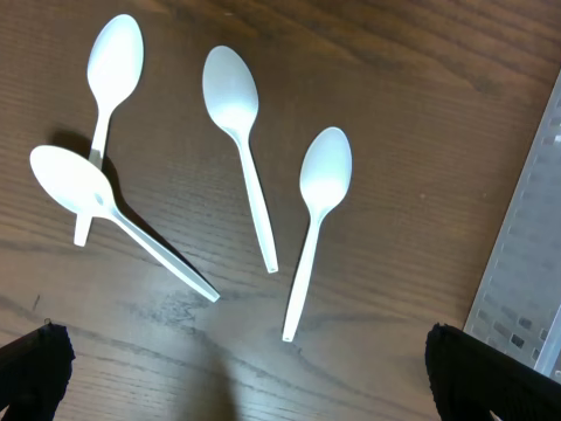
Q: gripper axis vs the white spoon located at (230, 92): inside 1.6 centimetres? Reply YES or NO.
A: NO
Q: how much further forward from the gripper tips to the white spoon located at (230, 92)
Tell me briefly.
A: 20.4 centimetres forward.
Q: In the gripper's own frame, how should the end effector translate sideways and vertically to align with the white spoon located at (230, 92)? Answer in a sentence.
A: The gripper should go 0.9 centimetres left and 3.0 centimetres up.
